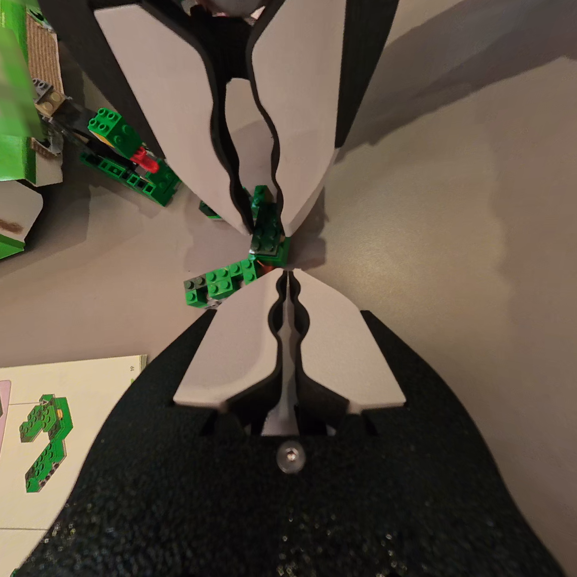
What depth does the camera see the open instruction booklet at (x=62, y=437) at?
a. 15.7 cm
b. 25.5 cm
a
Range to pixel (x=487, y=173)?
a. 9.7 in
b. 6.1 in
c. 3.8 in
b
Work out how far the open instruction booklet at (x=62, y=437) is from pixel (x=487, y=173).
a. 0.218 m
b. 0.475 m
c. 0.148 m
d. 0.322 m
d
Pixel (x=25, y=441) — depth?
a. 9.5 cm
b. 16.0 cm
b
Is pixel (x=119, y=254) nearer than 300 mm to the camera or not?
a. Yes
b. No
a
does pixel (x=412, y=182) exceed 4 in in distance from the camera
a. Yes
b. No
a
